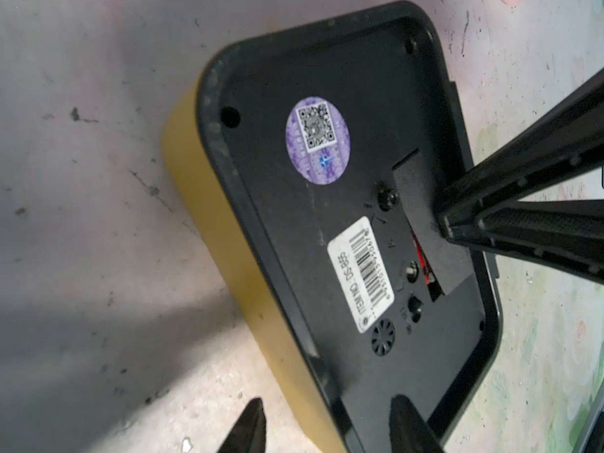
Input: Is it true that the battery at <420, 258> is anywhere but the right half of the image?
[A] no [B] yes
Output: A
Input: Which way, left or right, should the battery at <420, 258> be pushed, as seen from the camera, to bring it to the middle of the picture?
[A] left [B] right
Output: A
